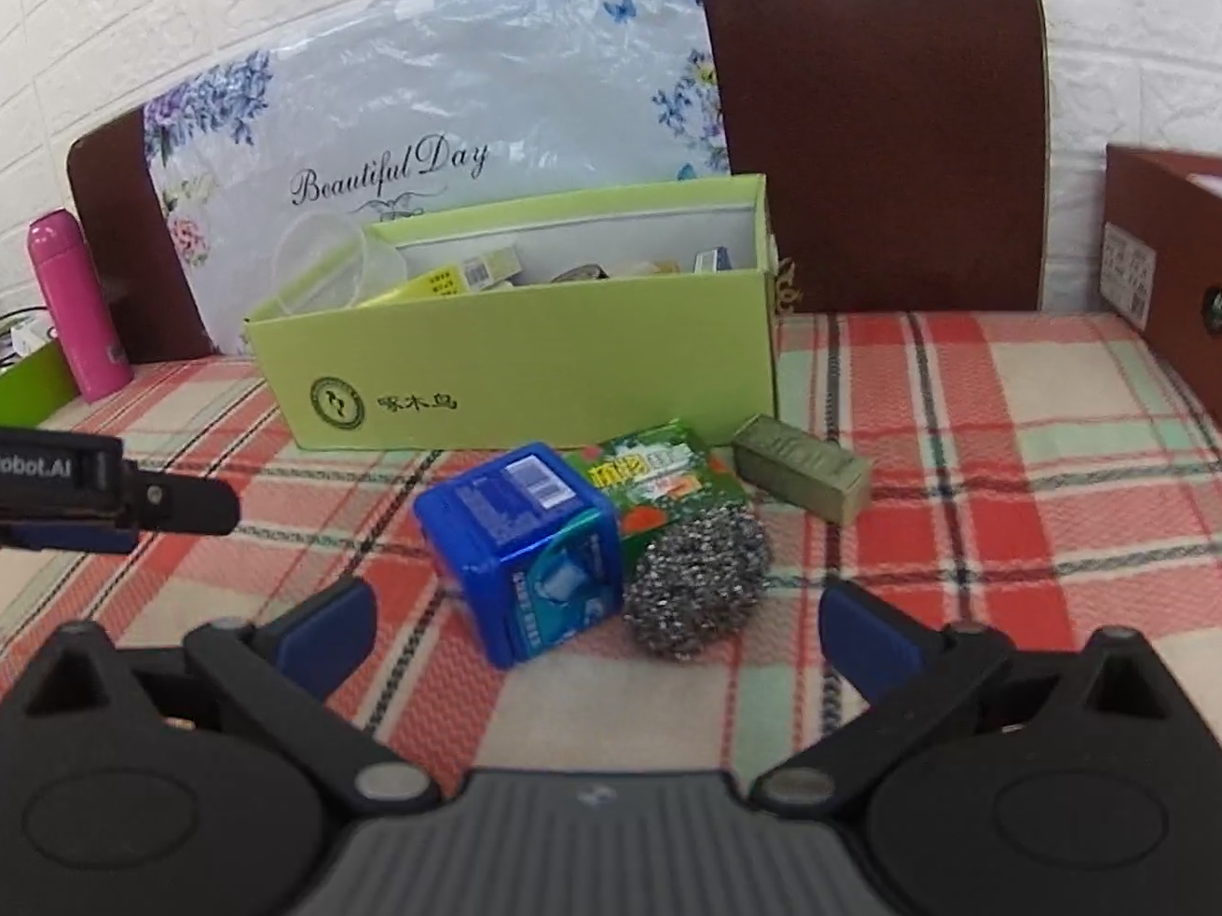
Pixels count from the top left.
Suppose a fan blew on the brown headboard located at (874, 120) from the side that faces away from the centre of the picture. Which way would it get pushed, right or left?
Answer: left
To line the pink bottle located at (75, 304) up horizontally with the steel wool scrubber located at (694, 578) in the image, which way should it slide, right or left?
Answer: right
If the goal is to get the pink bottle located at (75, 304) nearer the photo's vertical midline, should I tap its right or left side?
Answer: left
